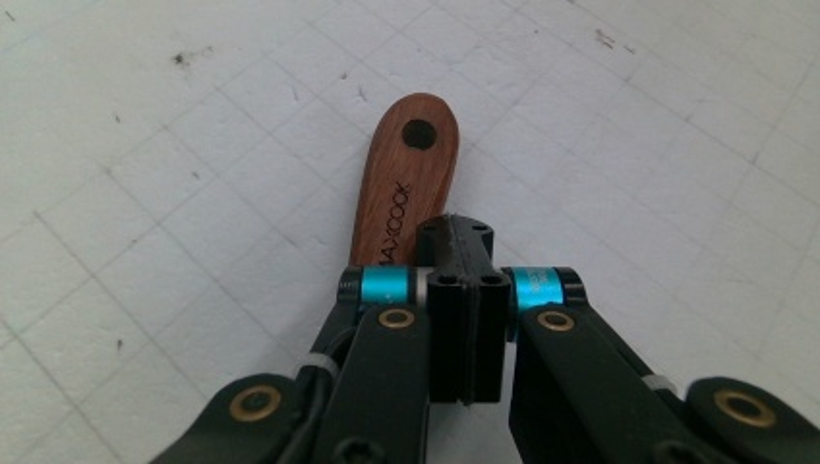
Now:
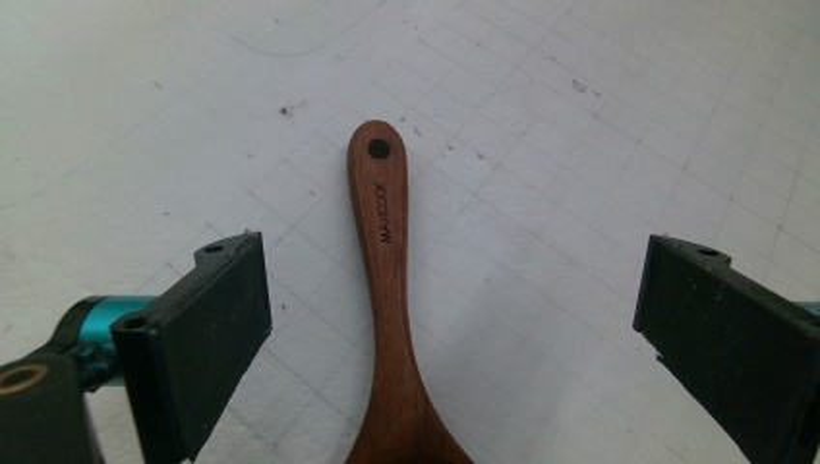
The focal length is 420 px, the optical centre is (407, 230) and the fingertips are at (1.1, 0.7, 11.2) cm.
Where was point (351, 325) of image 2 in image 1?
[213, 378]
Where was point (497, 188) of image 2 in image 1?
[468, 179]
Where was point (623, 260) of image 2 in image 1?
[648, 296]
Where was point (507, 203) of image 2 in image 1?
[480, 202]
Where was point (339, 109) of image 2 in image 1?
[256, 59]
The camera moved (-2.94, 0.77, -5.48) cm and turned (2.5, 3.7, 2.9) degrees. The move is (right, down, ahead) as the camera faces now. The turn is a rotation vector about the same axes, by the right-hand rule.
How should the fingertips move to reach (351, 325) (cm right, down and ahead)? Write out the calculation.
Match in image 1: (213, 378)
Lens distortion: small
Without the rotation = (213, 378) rotated by (-2.5, -3.7, -2.9) degrees = (184, 415)
Shift in x = 184 − 351 = -167 px
Pixels from centre = 184 − 407 = -223 px
Depth = (focal length × move right − pixels from centre × move ahead) / shift = (420 × (-2.94) − (-223) × (-5.48)) / (-167) = (-1234.8 − 1222.04) / (-167) = -2456.84 / (-167) = 14.7 cm
Right of the camera = (x − centre x) × depth / focal length = (351 − 407) × 14.7 / 420 = -2.0 cm
Down from the camera = (y − centre y) × depth / focal length = (325 − 230) × 14.7 / 420 = 3.3 cm
From the fingertips = (right, down, depth) − fingertips = (-2.0, 3.3, 14.7) − (1.1, 0.7, 11.2) = (-3.1, 2.6, 3.5) cm
Would closing now pinch that exact spot? no
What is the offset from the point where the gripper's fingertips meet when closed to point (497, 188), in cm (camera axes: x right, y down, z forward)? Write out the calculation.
Match in image 1: (468, 179)
Lens distortion: small
Without the rotation = (468, 179) rotated by (-2.5, -3.7, -2.9) degrees = (438, 196)
Shift in x = 438 − 497 = -59 px
Pixels from centre = 438 − 407 = 31 px
Depth = (focal length × move right − pixels from centre × move ahead) / shift = (420 × (-2.94) − 31 × (-5.48)) / (-59) = (-1234.8 − (-169.88)) / (-59) = -1064.92 / (-59) = 18.0 cm
Right of the camera = (x − centre x) × depth / focal length = (497 − 407) × 18.0 / 420 = 3.9 cm
Down from the camera = (y − centre y) × depth / focal length = (188 − 230) × 18.0 / 420 = -1.8 cm
From the fingertips = (right, down, depth) − fingertips = (3.9, -1.8, 18.0) − (1.1, 0.7, 11.2) = (2.8, -2.5, 6.8) cm
Would closing now pinch that exact spot? no
